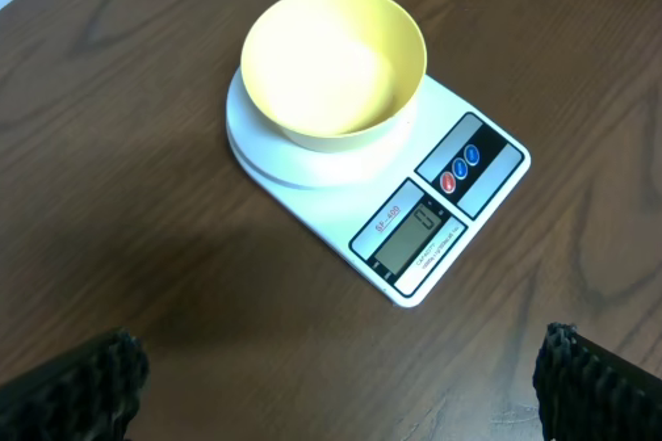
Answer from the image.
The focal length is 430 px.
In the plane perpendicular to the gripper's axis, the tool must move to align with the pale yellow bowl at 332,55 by 0.3in left and 1.3in up.
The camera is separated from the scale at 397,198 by 11.9in.
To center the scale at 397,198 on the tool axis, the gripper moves 1.5in right and 2.2in down.
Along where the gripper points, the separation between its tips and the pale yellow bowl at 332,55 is 10.2in.
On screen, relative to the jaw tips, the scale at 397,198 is higher.
